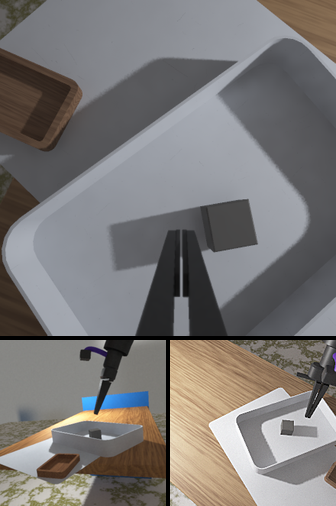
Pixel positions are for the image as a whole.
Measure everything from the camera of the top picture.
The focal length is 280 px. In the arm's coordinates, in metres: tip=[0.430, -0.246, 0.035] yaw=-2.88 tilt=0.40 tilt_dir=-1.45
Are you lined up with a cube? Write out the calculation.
Cube: pixel (228, 225)
Where the gripper would land: (174, 226)
Offset right in the picture ≈ 0.040 m
Offset up in the picture ≈ 0.004 m
Picture right, in the arm's axes = (cos(yaw), sin(yaw)) = (cos(-2.88), sin(-2.88)) = (-0.966, -0.259)
Picture up, in the arm's axes = (-sin(yaw), cos(yaw)) = (0.259, -0.966)
Move = offset right × picture right + offset up × picture up = 0.040 × (-0.966, -0.259) + 0.004 × (0.259, -0.966) = (-0.038, -0.014) m
Target = tip + move = (0.430, -0.246) + (-0.038, -0.014) = (0.392, -0.260) m
Length of the move = √((-0.038)² + (-0.014)²) = 0.040 m
Lined up (within 0.02 m)? 0.040 ≥ 0.02, so no
